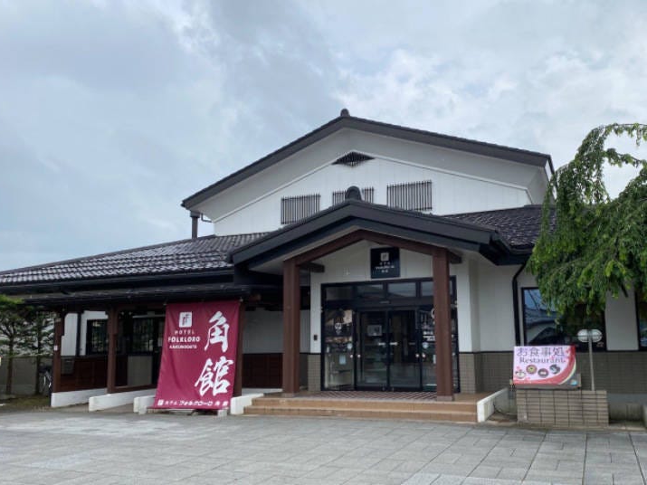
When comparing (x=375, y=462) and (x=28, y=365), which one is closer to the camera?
(x=375, y=462)

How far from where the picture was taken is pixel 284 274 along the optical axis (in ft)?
45.9

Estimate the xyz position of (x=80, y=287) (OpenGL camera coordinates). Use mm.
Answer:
(-6381, -1178, -16557)

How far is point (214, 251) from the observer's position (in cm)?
1688

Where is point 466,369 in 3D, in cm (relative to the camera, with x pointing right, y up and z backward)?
(304, -270, -1331)

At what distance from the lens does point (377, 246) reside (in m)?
14.6

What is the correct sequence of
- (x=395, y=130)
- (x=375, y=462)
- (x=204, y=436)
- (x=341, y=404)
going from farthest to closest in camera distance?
(x=395, y=130), (x=341, y=404), (x=204, y=436), (x=375, y=462)

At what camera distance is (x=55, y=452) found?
9.03 m

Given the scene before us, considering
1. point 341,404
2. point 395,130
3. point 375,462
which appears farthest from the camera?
point 395,130

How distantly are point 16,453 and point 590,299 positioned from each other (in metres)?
8.72

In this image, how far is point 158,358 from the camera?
1820cm

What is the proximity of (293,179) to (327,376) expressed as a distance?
20.3 feet

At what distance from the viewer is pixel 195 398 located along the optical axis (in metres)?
13.7

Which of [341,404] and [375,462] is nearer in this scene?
[375,462]

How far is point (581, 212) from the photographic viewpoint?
1029cm

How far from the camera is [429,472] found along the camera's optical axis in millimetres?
7250

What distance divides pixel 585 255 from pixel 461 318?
3.95 meters

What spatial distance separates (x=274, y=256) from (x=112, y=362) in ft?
16.1

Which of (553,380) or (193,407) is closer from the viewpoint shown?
(553,380)

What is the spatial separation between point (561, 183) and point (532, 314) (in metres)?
4.03

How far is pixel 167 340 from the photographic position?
14.5 metres

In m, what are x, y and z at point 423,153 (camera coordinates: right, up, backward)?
(2.66, 2.38, -16.73)

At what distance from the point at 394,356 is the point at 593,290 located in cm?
579
